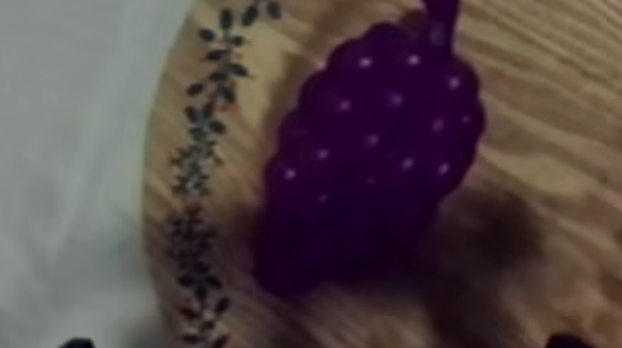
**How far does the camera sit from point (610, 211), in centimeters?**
26.0 centimeters

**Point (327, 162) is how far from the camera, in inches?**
11.1 inches

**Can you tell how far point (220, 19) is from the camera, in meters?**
0.282 meters

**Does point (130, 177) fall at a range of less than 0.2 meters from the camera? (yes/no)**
no

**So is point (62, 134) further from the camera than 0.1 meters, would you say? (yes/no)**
yes

